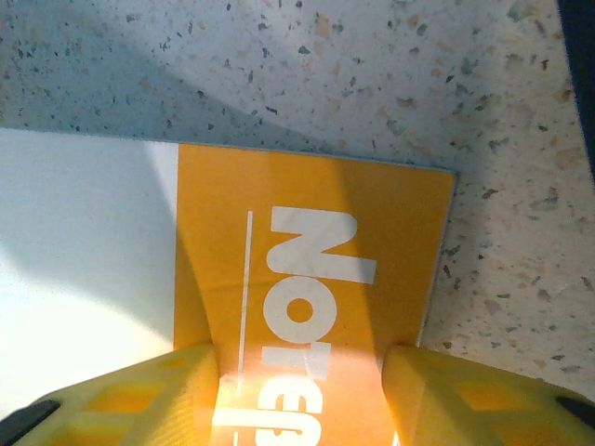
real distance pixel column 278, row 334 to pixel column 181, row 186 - 4cm
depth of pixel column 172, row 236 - 9cm
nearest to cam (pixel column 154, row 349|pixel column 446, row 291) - Pixel column 446, row 291
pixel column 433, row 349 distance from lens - 9cm
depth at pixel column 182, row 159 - 9cm
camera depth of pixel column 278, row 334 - 9cm
